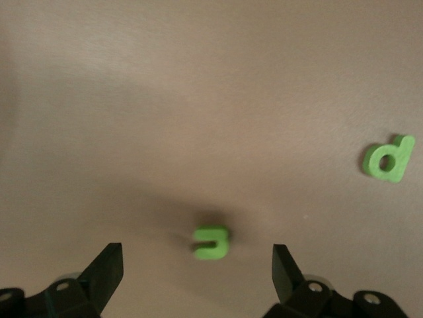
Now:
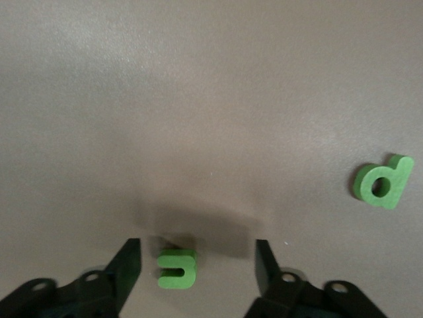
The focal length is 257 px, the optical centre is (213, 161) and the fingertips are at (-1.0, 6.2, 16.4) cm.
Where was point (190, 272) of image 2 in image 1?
[223, 243]
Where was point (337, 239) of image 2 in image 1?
[350, 211]
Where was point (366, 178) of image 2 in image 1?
[373, 156]
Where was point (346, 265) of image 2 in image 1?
[360, 235]
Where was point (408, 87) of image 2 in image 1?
[407, 76]
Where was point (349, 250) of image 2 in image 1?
[361, 221]
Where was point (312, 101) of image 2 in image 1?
[324, 92]
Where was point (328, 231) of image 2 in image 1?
[341, 205]
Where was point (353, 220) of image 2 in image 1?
[364, 194]
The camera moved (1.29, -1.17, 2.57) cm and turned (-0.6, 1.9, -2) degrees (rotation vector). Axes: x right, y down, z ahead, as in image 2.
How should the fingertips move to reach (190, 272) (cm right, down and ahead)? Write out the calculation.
In image 1: (223, 243)
Lens distortion: small
With the camera's turn undone = (223, 243) rotated by (0.6, -1.9, 2) degrees = (212, 240)
Disparity in y = 240 − 272 = -32 px
Pixels from centre = 240 − 161 = 79 px
Depth = (focal length × move down − pixels from centre × move ahead) ÷ disparity = (257 × (-1.17) − 79 × 2.57) ÷ (-32) = (-300.69 − 203.03) ÷ (-32) = -503.72 ÷ (-32) = 15.7 cm
Right of the camera = (x − centre x) × depth ÷ focal length = (190 − 213) × 15.7 ÷ 257 = -1.4 cm
Down from the camera = (y − centre y) × depth ÷ focal length = (272 − 161) × 15.7 ÷ 257 = 6.8 cm
From the fingertips = (right, down, depth) − fingertips = (-1.4, 6.8, 15.7) − (-1.0, 6.2, 16.4) = (-0.4, 0.6, -0.7) cm
Between the fingers? yes
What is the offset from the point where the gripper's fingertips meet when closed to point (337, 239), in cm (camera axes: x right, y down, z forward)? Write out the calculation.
In image 1: (350, 211)
Lens distortion: small
With the camera's turn undone = (350, 211) rotated by (0.6, -1.9, 2) degrees = (337, 212)
Disparity in y = 212 − 239 = -27 px
Pixels from centre = 212 − 161 = 51 px
Depth = (focal length × move down − pixels from centre × move ahead) ÷ disparity = (257 × (-1.17) − 51 × 2.57) ÷ (-27) = (-300.69 − 131.07) ÷ (-27) = -431.76 ÷ (-27) = 16.0 cm
Right of the camera = (x − centre x) × depth ÷ focal length = (337 − 213) × 16.0 ÷ 257 = 7.7 cm
Down from the camera = (y − centre y) × depth ÷ focal length = (239 − 161) × 16.0 ÷ 257 = 4.9 cm
From the fingertips = (right, down, depth) − fingertips = (7.7, 4.9, 16.0) − (-1.0, 6.2, 16.4) = (8.7, -1.3, -0.4) cm
Between the fingers? no
